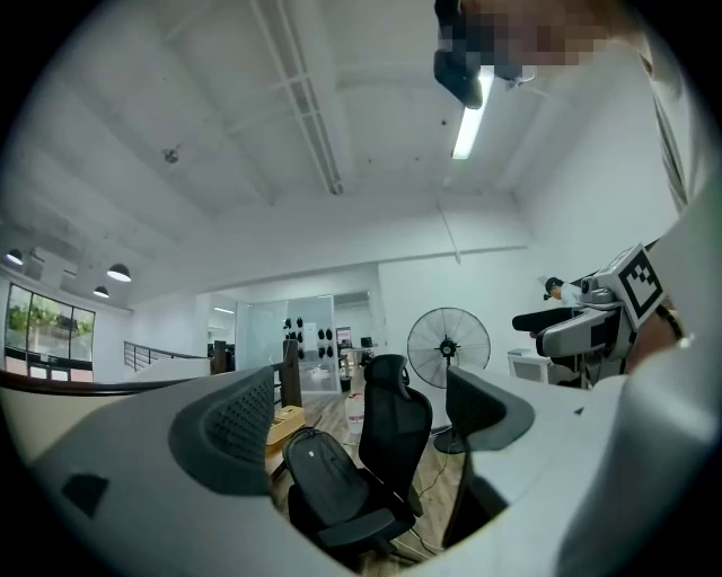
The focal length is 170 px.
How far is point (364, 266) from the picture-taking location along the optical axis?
2231 millimetres

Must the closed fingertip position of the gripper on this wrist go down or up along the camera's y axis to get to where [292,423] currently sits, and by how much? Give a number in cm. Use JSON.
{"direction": "down", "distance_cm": 73.0}

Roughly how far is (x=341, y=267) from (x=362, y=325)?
5073 mm

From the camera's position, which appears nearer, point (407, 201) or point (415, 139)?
point (415, 139)

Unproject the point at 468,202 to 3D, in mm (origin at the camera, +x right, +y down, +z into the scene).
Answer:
(1630, -1312, 2243)

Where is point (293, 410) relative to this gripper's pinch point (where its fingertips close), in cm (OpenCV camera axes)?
(-43.6, 71.3, 75.5)

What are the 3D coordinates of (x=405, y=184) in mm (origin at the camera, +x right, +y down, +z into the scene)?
(657, -1612, 2404)

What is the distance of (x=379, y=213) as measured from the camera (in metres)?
2.318

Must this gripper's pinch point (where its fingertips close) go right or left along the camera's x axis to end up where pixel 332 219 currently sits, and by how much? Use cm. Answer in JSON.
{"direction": "left", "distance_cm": 46.8}

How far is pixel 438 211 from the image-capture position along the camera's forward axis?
7.347 ft

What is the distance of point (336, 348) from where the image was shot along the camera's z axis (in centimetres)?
387.3

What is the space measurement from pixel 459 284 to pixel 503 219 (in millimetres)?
1428

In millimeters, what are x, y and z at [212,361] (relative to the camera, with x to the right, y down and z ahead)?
(-2469, 1227, 2108)

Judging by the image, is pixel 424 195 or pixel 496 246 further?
pixel 424 195

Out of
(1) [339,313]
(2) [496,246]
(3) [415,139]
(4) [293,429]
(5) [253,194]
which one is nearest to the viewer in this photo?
(4) [293,429]

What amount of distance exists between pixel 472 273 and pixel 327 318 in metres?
3.219

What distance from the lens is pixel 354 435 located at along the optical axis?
1.753 metres

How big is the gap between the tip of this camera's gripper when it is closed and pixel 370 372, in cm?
84.6

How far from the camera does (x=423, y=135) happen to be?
1689 mm

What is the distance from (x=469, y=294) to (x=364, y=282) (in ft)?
8.548

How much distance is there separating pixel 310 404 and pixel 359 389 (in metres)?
1.259

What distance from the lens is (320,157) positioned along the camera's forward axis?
1864mm

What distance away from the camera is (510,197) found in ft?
7.224

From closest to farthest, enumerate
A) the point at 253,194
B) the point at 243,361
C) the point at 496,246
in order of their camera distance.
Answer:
the point at 496,246 < the point at 253,194 < the point at 243,361

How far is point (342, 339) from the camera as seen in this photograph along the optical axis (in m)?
6.957

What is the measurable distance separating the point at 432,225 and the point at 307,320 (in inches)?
136.23

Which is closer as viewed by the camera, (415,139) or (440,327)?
(440,327)
